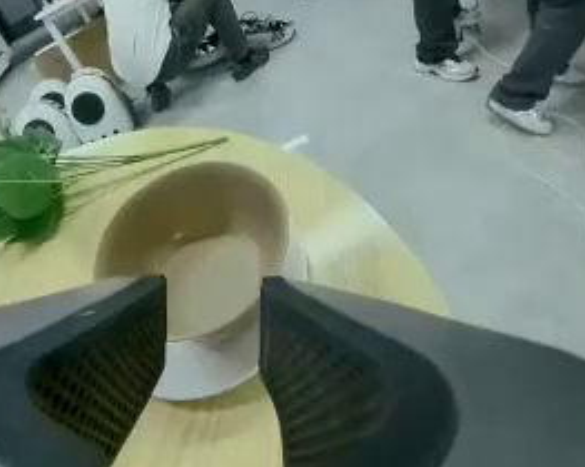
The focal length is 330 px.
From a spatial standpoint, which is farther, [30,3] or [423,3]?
[30,3]

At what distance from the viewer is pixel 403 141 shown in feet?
4.057

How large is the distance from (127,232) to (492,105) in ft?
4.413

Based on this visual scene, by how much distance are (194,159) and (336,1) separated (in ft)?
7.670

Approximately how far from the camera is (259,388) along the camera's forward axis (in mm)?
188

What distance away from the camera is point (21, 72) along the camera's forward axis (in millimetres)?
3114

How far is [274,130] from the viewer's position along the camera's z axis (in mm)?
1439

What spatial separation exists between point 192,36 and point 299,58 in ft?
2.110

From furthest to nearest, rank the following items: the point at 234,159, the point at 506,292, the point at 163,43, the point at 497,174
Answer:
the point at 163,43 > the point at 497,174 > the point at 506,292 > the point at 234,159

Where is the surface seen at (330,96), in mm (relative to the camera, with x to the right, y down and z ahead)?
(192, -611, 1472)

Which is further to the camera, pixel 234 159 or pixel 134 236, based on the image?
pixel 234 159

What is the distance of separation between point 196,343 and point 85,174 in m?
0.237

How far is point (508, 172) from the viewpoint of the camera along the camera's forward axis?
1.057 m

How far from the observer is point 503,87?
1.080 metres

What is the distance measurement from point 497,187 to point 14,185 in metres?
1.214

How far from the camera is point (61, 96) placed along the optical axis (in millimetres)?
1517

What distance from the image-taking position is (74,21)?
222.0cm

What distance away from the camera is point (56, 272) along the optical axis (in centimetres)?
25.7

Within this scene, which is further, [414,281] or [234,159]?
[234,159]

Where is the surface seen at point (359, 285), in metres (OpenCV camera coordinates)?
(0.039, 0.031, 0.208)

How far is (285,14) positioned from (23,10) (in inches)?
178.49

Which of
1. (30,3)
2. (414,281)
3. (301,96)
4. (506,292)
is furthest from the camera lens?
(30,3)

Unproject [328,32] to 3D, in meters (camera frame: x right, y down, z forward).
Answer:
(0.262, -1.180, 1.799)
